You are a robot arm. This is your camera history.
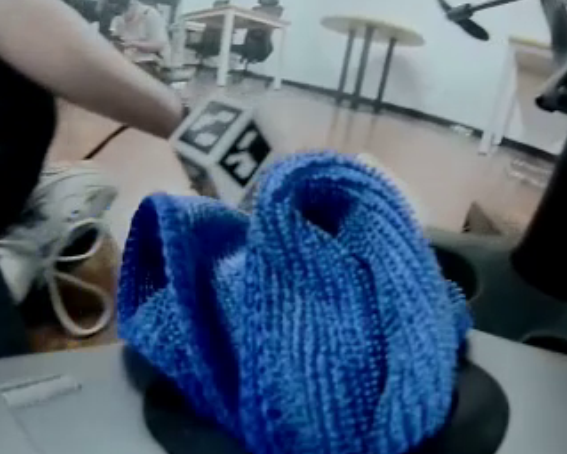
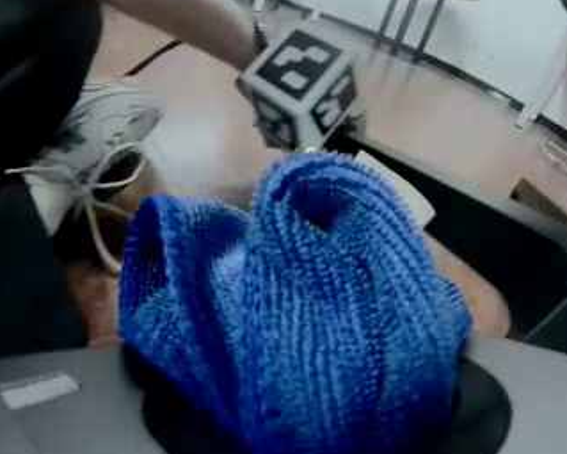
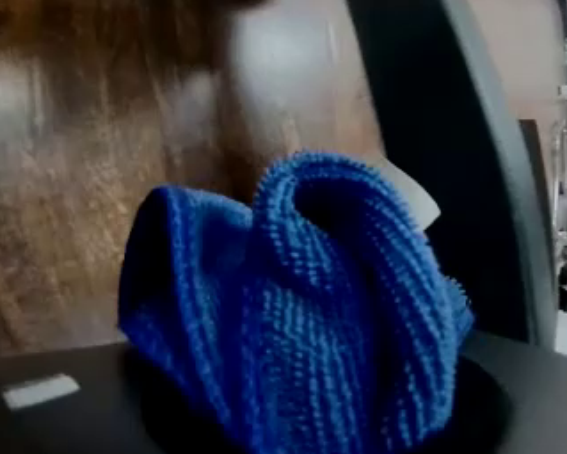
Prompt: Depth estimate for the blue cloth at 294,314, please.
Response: 0.07 meters

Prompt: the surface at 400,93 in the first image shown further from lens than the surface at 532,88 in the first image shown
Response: yes

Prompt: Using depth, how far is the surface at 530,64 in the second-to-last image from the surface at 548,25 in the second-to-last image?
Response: 0.39 meters

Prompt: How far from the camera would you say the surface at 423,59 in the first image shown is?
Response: 2.01 meters

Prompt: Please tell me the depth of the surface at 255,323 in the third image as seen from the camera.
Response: 0.07 meters

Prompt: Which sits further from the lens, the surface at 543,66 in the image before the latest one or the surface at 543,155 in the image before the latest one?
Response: the surface at 543,66 in the image before the latest one

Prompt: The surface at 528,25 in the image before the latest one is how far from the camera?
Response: 1.24 meters

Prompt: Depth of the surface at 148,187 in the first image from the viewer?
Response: 0.53 meters

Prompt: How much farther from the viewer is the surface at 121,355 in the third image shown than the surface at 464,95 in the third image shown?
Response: 0.03 meters

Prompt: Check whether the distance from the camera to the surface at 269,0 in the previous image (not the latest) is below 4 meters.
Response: yes

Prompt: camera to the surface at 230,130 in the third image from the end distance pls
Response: 0.22 meters

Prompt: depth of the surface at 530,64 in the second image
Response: 1.39 meters

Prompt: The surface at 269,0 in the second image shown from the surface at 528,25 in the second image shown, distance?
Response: 2.73 meters

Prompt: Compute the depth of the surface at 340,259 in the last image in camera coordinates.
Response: 0.08 meters

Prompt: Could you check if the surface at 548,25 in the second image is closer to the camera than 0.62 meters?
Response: no

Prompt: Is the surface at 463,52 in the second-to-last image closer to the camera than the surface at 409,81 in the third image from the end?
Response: yes

